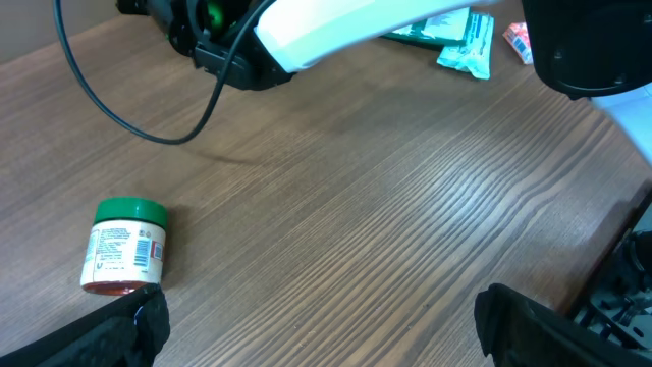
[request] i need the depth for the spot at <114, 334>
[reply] Around 73 mm.
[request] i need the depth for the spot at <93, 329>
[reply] Around 67 mm.
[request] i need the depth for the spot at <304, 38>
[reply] Around 251 mm.
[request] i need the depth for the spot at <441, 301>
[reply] Around 361 mm.
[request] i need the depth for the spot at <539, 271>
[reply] Around 384 mm.
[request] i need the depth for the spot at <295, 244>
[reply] Around 379 mm.
